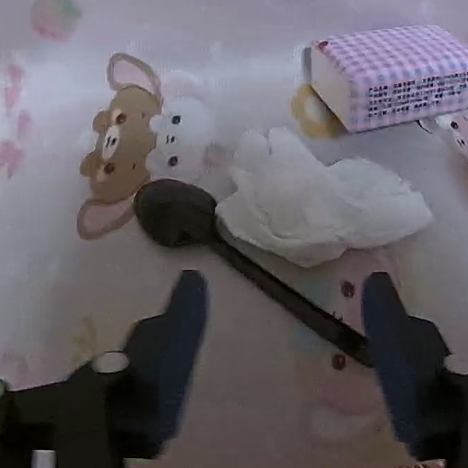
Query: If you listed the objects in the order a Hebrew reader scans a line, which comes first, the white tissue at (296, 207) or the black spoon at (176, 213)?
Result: the white tissue
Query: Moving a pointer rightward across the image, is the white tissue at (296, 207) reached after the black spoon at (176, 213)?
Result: yes
